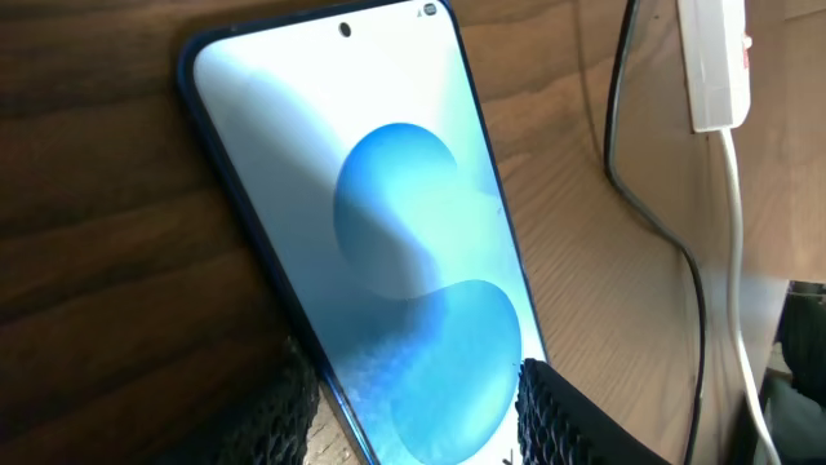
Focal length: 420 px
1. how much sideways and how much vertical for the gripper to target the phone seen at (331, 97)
Shift it 1.7 centimeters to the left and 5.9 centimeters up.
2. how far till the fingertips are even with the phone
Roughly 2.1 centimeters ahead of the tips.
